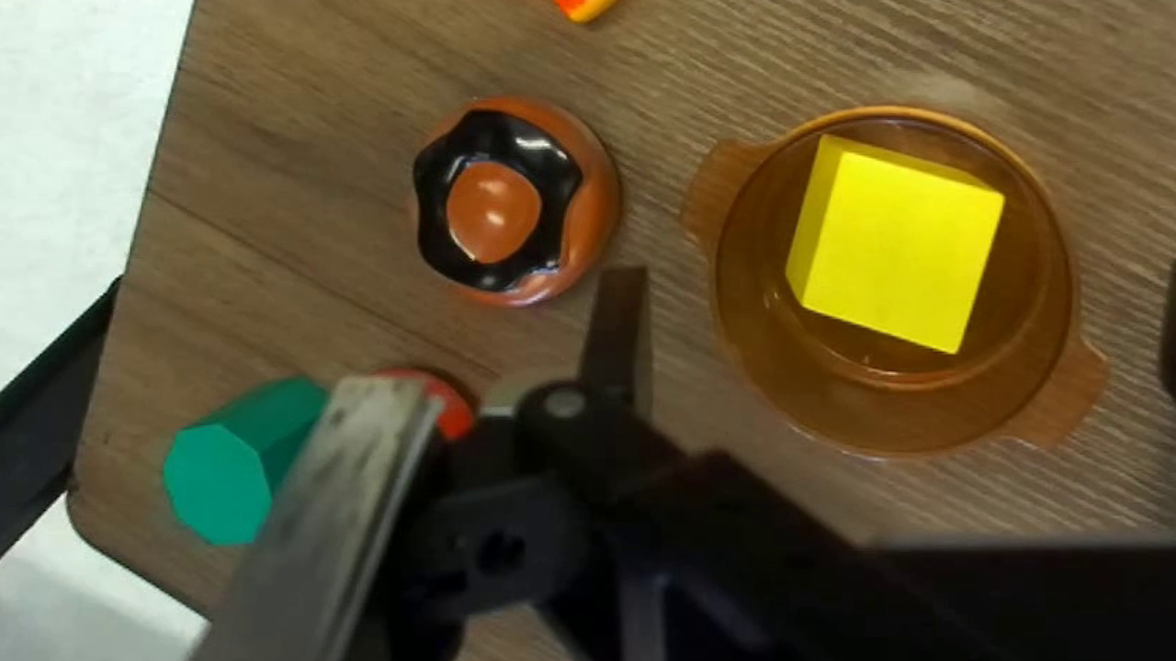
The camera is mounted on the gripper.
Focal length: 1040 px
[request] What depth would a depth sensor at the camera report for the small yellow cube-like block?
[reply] The scene depth at the small yellow cube-like block is 25 cm.
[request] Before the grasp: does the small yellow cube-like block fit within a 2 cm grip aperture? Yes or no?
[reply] No.
